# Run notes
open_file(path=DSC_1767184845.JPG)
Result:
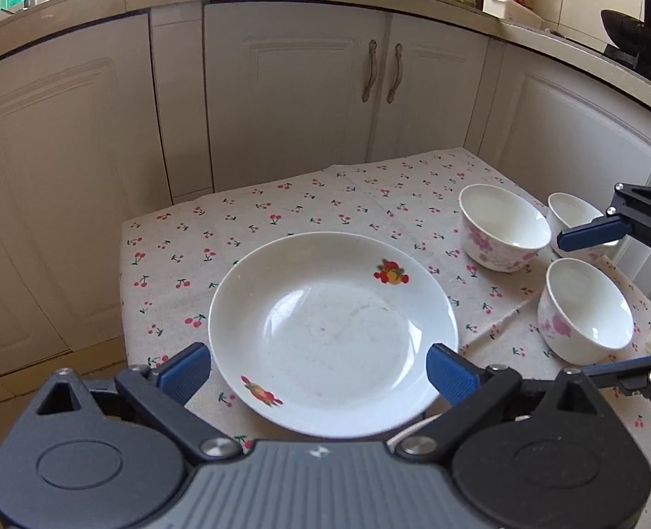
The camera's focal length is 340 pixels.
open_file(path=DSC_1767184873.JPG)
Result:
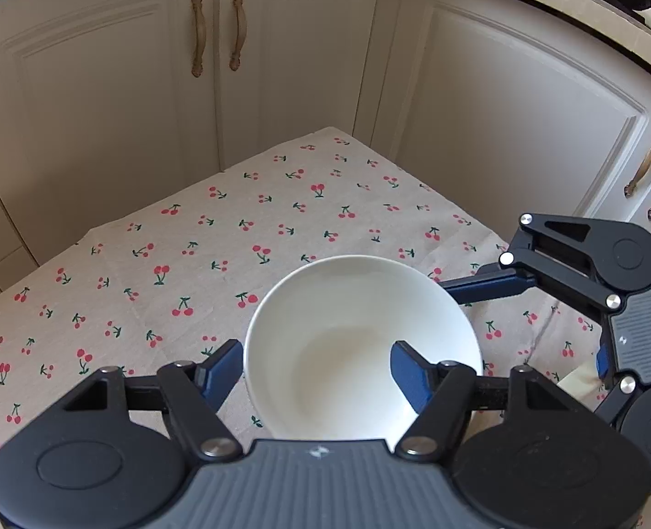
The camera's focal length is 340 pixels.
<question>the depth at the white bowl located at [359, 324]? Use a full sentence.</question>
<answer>In camera coordinates, the white bowl located at [359, 324] has a depth of 7.4 inches.</answer>
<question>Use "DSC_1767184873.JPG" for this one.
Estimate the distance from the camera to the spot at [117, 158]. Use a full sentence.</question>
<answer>Seen from the camera, the spot at [117, 158] lies at a depth of 16.8 inches.</answer>
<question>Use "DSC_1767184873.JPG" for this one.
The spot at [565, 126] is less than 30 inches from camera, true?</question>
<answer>yep</answer>
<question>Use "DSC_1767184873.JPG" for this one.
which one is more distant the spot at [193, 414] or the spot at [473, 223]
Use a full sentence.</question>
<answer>Comparing the spot at [473, 223] and the spot at [193, 414], the more distant object is the spot at [473, 223].</answer>
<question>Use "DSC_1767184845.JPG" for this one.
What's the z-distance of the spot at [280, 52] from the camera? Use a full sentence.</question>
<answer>The depth of the spot at [280, 52] is 20.7 inches.</answer>
